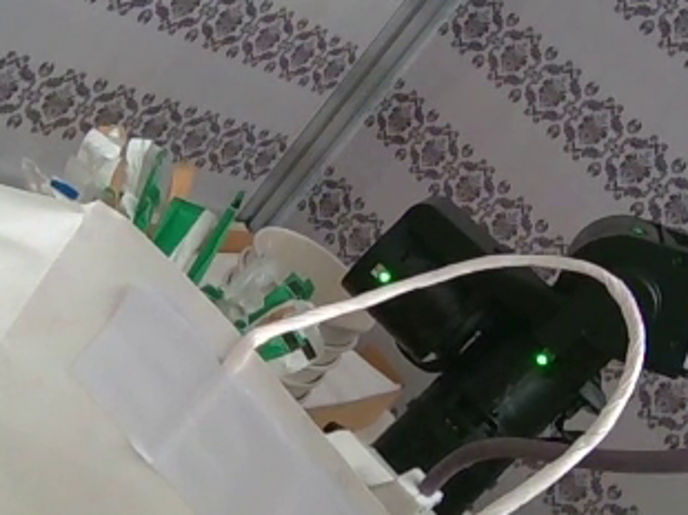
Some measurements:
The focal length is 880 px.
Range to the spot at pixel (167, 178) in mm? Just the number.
432
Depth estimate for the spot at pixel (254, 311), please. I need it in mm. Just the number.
398
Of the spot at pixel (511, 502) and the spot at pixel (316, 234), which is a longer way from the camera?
spot at pixel (316, 234)
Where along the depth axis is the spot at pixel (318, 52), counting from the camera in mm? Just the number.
940
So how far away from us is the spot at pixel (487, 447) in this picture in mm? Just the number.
406
